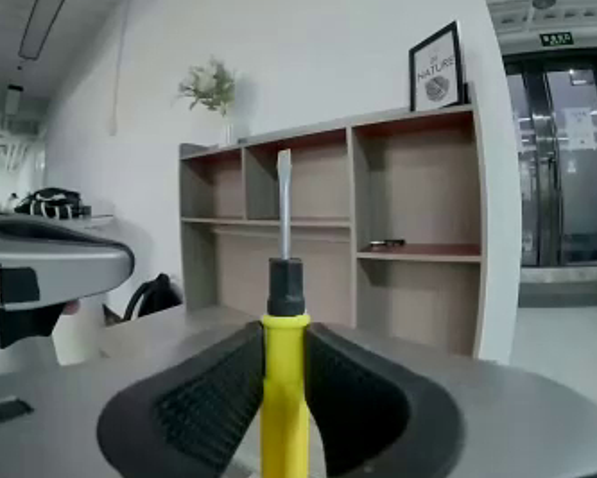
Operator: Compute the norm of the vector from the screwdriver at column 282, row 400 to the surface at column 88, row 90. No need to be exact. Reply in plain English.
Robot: Around 290 cm.
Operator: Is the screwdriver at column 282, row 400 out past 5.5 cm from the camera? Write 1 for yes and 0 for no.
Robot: 1
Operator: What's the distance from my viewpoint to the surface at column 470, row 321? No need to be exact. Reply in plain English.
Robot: It's 61 cm away.
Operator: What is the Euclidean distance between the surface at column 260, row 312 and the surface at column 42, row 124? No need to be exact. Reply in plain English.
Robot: Somewhere around 524 cm.
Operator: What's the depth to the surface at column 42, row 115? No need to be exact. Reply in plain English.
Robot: It's roughly 312 cm from the lens.
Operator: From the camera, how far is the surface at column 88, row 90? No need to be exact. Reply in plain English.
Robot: It's 181 cm away.
